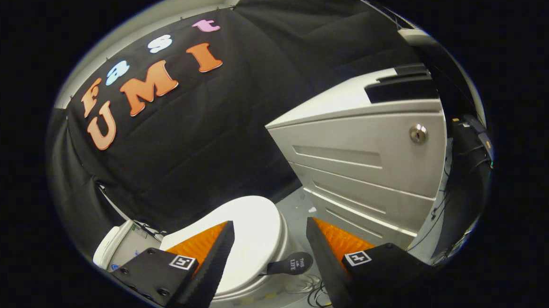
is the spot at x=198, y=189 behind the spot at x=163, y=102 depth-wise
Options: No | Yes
Yes
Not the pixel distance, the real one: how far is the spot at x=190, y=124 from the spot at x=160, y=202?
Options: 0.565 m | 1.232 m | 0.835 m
0.835 m
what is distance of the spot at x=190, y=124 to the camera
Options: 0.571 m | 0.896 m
0.896 m
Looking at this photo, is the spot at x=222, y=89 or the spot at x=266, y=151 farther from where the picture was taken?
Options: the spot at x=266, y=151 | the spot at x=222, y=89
the spot at x=266, y=151
